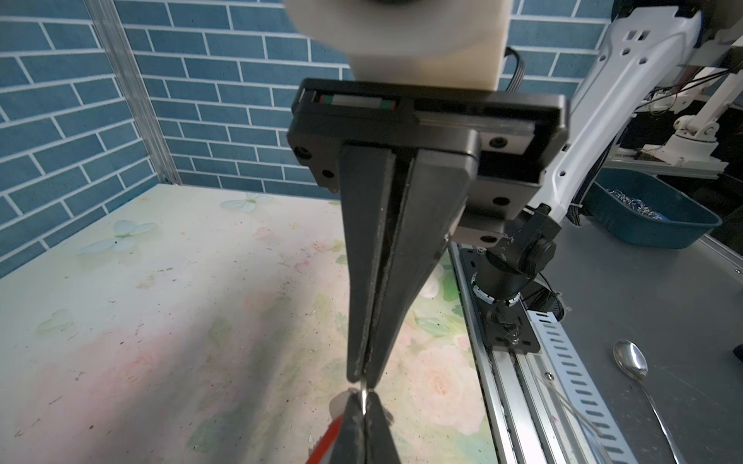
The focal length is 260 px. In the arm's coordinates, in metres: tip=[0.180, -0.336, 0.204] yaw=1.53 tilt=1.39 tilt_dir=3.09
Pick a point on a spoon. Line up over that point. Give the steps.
Spoon: at (628, 355)
Where the gripper would land: (363, 396)
Gap right in the picture ≈ 0.345 m
Gap up in the picture ≈ 0.140 m
Picture right, in the arm's axes = (cos(yaw), sin(yaw)) = (cos(1.53), sin(1.53)) = (0.041, 0.999)
Picture up, in the arm's axes = (-sin(yaw), cos(yaw)) = (-0.999, 0.041)
Move = gap right × picture right + gap up × picture up = 0.345 × (0.041, 0.999) + 0.140 × (-0.999, 0.041) = (-0.126, 0.350) m
Target = tip + move = (0.180, -0.336) + (-0.126, 0.350) = (0.054, 0.014) m
Length of the move = √((-0.126)² + 0.350²) = 0.372 m
Lined up already (within 0.02 m)? 0.372 ≥ 0.02, so no
